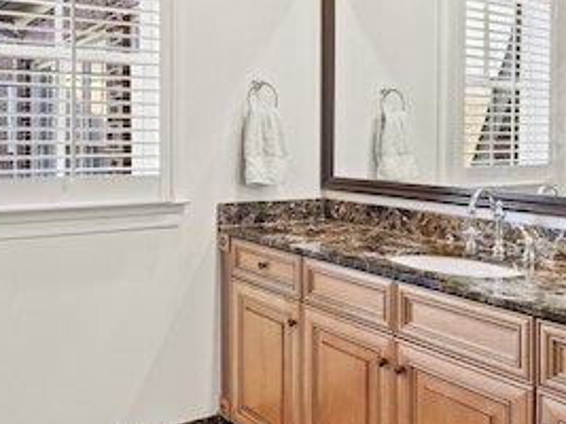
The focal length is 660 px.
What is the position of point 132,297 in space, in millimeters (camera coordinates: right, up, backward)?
(-603, -336, -2610)

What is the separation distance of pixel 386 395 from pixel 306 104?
1.40 m

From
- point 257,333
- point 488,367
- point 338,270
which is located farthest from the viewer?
point 257,333

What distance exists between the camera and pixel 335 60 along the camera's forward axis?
2.98 m

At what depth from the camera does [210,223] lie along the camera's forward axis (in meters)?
2.80

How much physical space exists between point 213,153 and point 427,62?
3.01 ft

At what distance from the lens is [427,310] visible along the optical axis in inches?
77.2

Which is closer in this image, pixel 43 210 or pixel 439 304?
pixel 439 304

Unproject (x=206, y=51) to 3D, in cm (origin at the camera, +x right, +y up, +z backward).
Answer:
(-32, 67, -269)

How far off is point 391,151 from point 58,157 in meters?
1.34

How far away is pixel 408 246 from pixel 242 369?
840mm

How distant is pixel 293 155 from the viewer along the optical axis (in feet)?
9.92

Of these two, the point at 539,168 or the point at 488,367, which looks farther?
the point at 539,168

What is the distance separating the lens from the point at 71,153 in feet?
7.72

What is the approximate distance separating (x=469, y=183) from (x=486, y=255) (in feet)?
0.90

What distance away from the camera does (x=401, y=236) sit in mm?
2723

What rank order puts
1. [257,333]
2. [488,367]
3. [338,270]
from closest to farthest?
[488,367] → [338,270] → [257,333]

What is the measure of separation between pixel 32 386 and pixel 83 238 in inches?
22.4

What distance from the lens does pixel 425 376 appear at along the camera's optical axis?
1984mm

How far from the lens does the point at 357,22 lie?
288 cm

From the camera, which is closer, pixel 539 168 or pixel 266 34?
pixel 539 168

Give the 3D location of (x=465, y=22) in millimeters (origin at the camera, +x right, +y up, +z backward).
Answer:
(645, 695, -2476)

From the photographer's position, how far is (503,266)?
7.47ft
